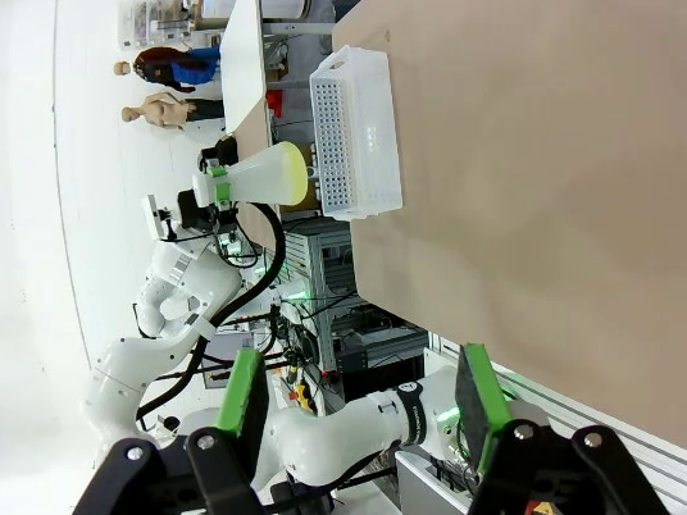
Is the surface at (287, 338) set back farther from the camera than the flask located at (256, 179)? Return a boolean.
True
Which is closer to the camera if you compare the surface at (324, 41) and the surface at (131, 53)? Answer in a sentence.
Of the two, the surface at (324, 41) and the surface at (131, 53), the one nearest the camera is the surface at (324, 41).
Please tell me the depth of the surface at (76, 67) as seen from the camera. Report lengths in m. Answer in a sentence.
The surface at (76, 67) has a depth from the camera of 3.27 m.
What's the range from the camera to the surface at (168, 195)? Report lengths in m. Tell me briefly.
The surface at (168, 195) is at a depth of 3.76 m.
distance from camera to the surface at (123, 306)? Report lengths in m. Answer in a sentence.
Looking through the camera, the surface at (123, 306) is about 3.66 m away.
